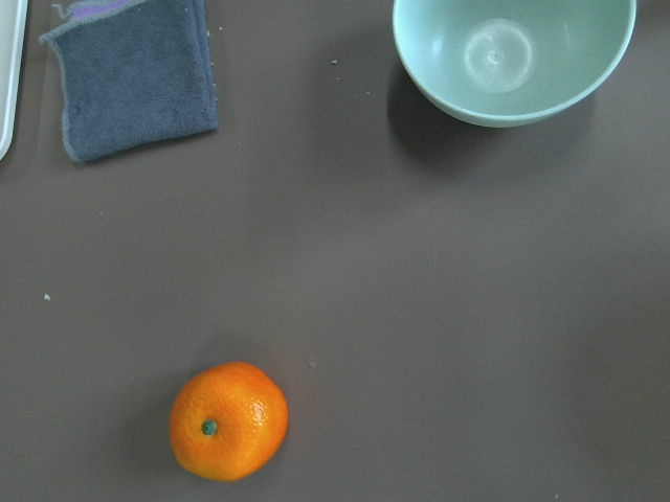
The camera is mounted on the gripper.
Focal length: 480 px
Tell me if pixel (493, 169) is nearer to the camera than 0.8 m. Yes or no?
yes
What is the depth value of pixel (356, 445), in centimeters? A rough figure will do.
The depth is 33 cm.
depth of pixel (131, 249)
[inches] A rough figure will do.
Pixel (131, 249) sits about 15 in away.
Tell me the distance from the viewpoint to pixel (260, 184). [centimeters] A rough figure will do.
That's 36 cm.
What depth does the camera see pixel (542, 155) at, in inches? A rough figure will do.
It's 13 in away.
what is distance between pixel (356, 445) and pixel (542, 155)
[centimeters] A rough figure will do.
The distance is about 23 cm.
